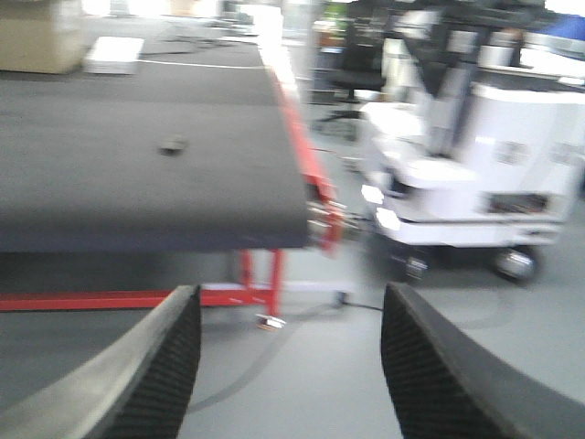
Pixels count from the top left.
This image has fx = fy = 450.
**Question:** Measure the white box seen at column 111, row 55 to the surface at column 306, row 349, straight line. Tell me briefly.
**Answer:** About 1.25 m apart.

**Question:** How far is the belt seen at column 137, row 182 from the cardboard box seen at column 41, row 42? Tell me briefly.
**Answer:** It comes to 0.98 m.

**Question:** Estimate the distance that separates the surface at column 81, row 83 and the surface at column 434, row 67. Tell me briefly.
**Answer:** They're about 1.22 m apart.

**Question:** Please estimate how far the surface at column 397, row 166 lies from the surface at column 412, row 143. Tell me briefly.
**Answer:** 0.25 m or so.

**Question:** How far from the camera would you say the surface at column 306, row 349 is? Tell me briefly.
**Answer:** Around 1.56 m.

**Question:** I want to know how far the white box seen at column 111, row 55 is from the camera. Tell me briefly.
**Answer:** Depth: 1.63 m.

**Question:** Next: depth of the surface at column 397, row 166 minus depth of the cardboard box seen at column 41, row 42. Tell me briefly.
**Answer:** The surface at column 397, row 166 is farther by 0.32 m.

